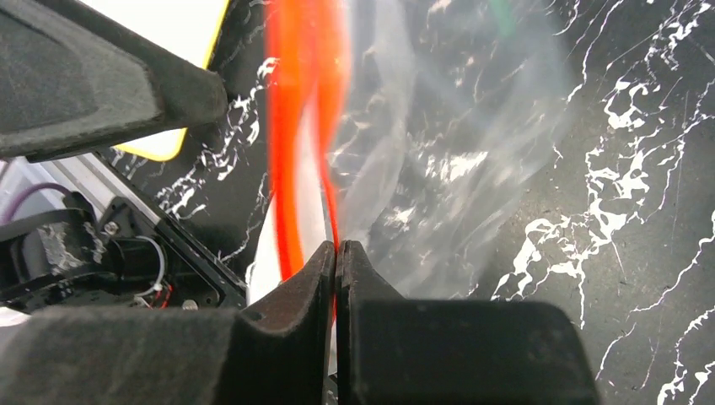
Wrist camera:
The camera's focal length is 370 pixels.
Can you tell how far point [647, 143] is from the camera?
approximately 28.1 cm
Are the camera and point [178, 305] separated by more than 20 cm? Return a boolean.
true
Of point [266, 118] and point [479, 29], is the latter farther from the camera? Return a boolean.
false
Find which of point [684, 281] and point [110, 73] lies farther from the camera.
point [684, 281]
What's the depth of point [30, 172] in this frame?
approximately 48.8 cm
